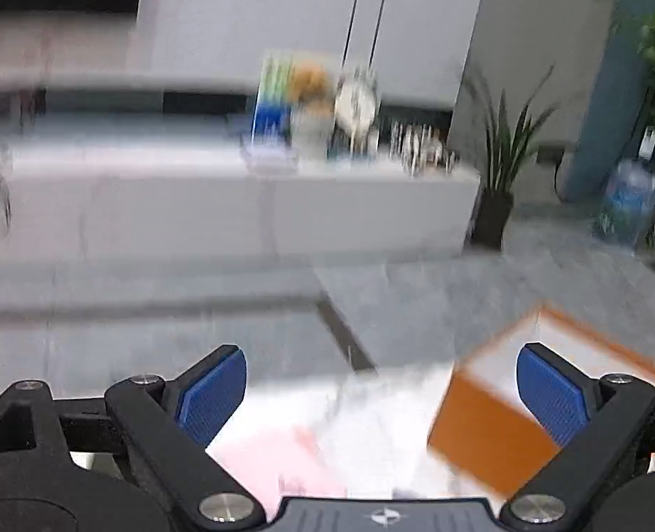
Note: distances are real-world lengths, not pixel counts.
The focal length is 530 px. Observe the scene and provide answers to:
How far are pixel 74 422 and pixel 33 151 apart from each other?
61.37 inches

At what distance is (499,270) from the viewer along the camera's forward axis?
185.0cm

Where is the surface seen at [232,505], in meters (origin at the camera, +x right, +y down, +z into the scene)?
(-0.013, 0.032, 0.065)

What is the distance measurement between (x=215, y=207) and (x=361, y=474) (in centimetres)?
113.0

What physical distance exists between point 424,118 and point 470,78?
0.24 meters

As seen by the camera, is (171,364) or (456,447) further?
(171,364)

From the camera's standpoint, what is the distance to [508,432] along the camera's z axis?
1.480 ft

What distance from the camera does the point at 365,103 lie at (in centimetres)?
169.5

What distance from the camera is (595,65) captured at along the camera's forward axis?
6.699ft

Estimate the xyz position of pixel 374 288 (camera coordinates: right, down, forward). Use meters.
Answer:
(0.143, 0.067, 1.615)

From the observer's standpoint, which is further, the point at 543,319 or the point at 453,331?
the point at 453,331

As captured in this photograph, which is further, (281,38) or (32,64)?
(281,38)

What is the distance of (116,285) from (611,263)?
1923 millimetres

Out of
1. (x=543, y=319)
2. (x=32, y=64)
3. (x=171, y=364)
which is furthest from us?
(x=32, y=64)

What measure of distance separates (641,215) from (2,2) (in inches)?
101.79

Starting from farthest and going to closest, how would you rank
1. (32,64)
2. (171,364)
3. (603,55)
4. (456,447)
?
(603,55) > (32,64) > (171,364) > (456,447)

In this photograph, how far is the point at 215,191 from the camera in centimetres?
148.3

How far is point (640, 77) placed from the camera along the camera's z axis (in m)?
2.17

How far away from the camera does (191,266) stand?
156.3 cm

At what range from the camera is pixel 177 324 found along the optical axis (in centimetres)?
131.4

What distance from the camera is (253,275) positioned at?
1582 mm

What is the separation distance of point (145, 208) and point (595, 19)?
1.97m

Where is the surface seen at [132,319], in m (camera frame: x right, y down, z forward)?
(-0.502, 0.141, 1.296)
